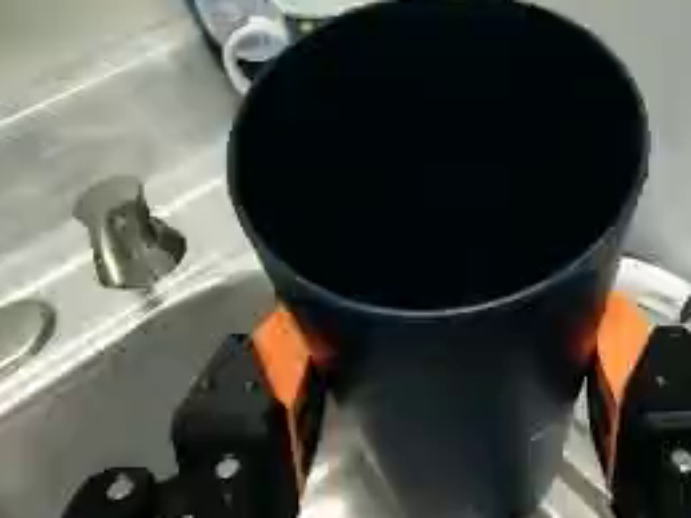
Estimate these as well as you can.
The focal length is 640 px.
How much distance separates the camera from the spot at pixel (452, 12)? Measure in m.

Close to 0.149 m.

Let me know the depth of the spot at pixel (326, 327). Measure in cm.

The camera is 11.7 cm from the spot at pixel (326, 327).

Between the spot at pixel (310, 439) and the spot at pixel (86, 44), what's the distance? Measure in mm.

Around 404 mm, point to point.

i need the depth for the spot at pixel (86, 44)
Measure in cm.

Looks like 47.5 cm.

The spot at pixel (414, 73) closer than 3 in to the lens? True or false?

False.

